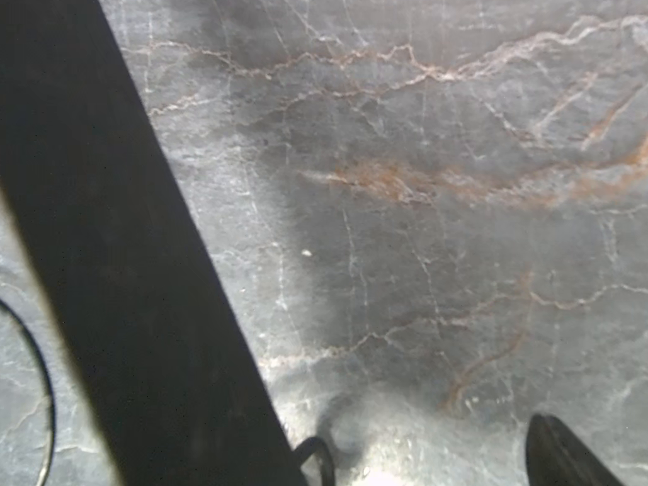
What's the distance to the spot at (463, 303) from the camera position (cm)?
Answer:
Around 11.9 centimeters.
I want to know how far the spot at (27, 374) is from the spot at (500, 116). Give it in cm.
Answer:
That's roughly 16.6 centimeters.
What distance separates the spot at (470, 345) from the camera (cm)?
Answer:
Close to 12.0 centimeters.
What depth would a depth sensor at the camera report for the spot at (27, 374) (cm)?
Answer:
The depth is 15.3 centimeters.
